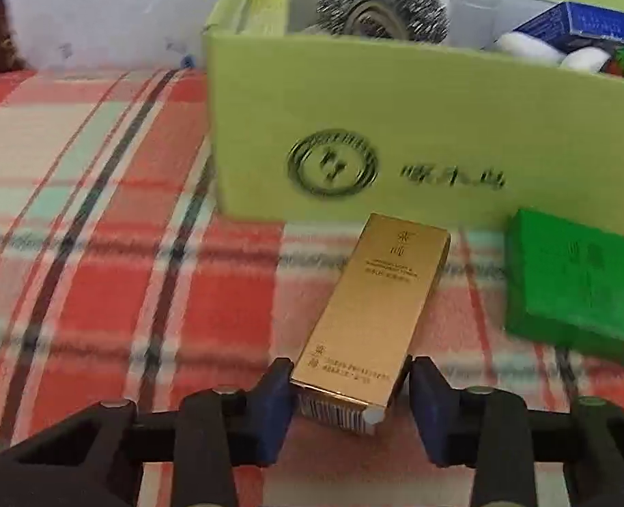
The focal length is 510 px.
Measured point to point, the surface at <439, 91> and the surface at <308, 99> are 1.8 inches apart.
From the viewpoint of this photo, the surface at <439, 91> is 6.6 inches away.
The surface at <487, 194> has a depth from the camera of 8.1 inches.
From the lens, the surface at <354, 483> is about 5.7 inches away.
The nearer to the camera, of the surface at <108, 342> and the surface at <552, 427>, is the surface at <552, 427>.
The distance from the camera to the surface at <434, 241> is 6.8 inches.
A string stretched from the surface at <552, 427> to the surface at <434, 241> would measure 3.6 inches.
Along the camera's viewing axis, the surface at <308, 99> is 6.8 inches out.
